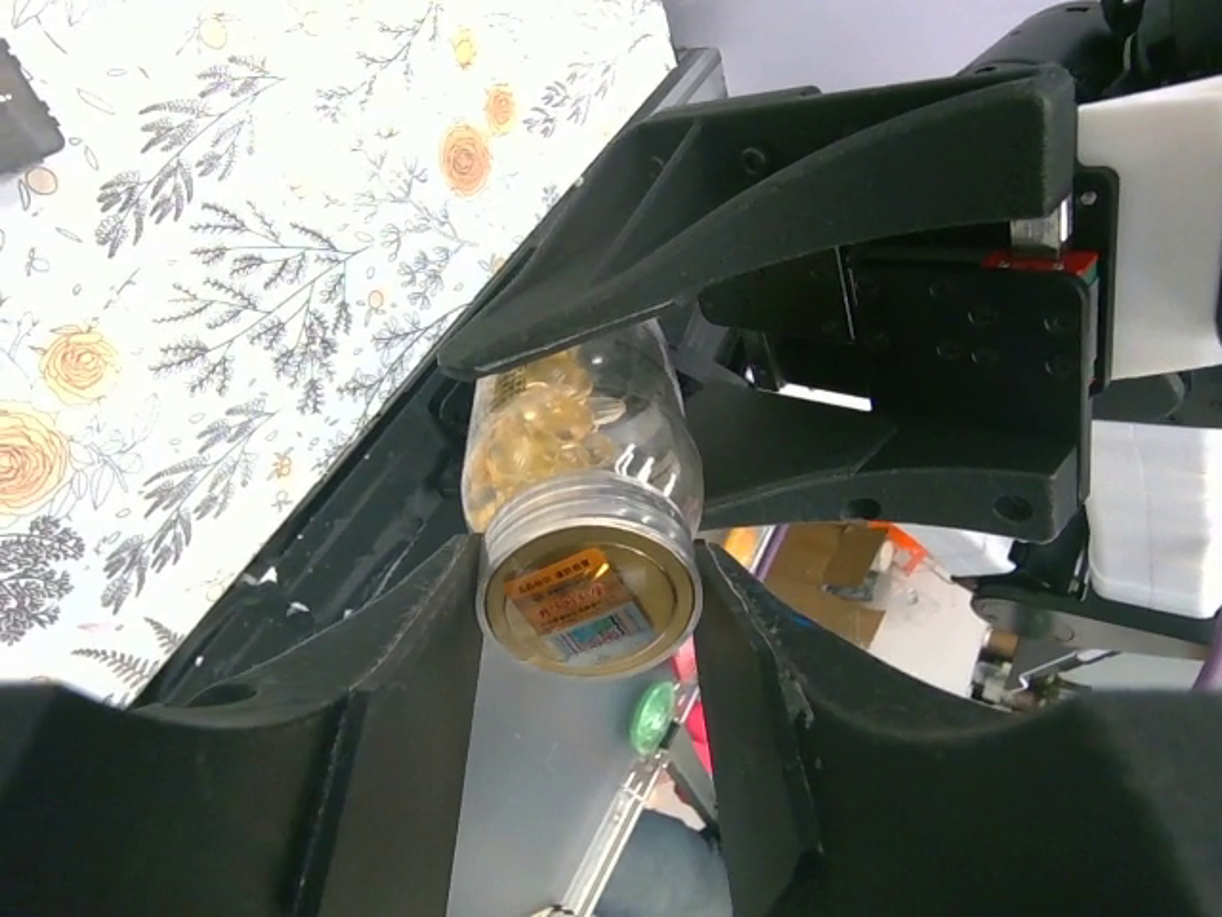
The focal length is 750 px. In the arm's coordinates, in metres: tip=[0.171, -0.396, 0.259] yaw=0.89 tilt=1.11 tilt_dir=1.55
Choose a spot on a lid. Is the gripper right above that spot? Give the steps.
Lid: at (592, 600)
Spot straight below the gripper: (50, 414)
Gap right in the picture ≈ -0.015 m (measured in the arm's xy plane; from this camera angle, the point appears right of the landing spot)
Gap up in the picture ≈ -0.001 m
Picture right, in the arm's axes = (cos(yaw), sin(yaw)) = (cos(0.89), sin(0.89)) = (0.629, 0.777)
Picture up, in the arm's axes = (-sin(yaw), cos(yaw)) = (-0.777, 0.629)
Move = gap right × picture right + gap up × picture up = -0.015 × (0.629, 0.777) + (-0.001) × (-0.777, 0.629) = (-0.009, -0.012) m
New position = tip + move = (0.171, -0.396) + (-0.009, -0.012) = (0.162, -0.408) m
Distance to move = √((-0.009)² + (-0.012)²) = 0.015 m
Lined up (within 0.02 m)? 0.015 < 0.02, so yes
